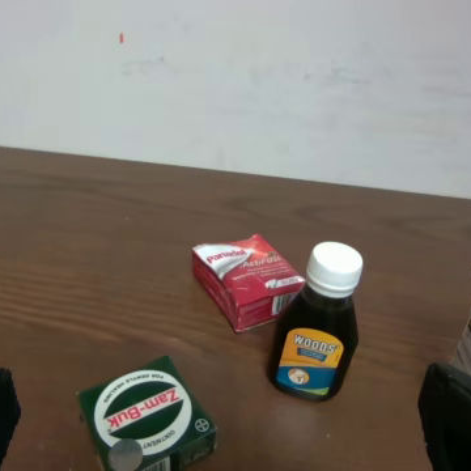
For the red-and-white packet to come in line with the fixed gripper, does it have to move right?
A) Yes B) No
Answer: B) No
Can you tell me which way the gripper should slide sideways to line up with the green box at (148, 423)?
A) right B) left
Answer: B) left
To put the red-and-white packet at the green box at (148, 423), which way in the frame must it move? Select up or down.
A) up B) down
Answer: B) down
